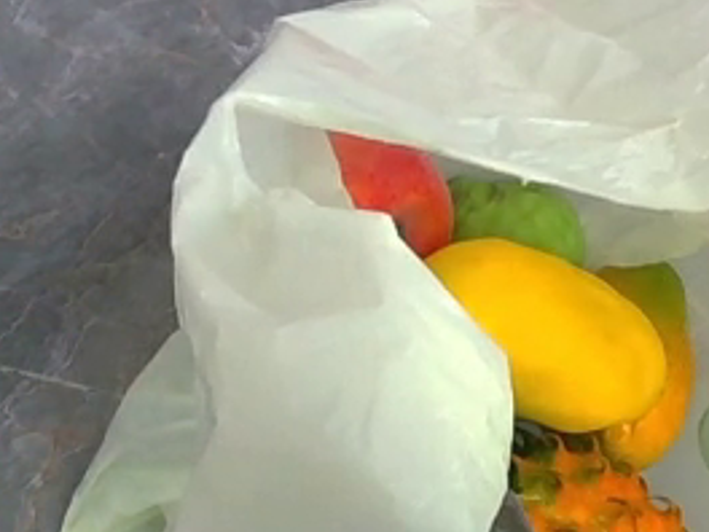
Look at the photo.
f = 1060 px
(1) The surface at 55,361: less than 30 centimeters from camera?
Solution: No
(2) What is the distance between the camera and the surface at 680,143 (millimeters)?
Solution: 236 millimeters
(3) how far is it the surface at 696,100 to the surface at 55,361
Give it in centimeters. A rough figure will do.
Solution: 25 centimeters
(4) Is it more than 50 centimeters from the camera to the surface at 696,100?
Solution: No
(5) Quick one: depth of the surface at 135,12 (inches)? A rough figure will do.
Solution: 18 inches
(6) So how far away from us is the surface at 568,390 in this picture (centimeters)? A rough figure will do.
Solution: 37 centimeters
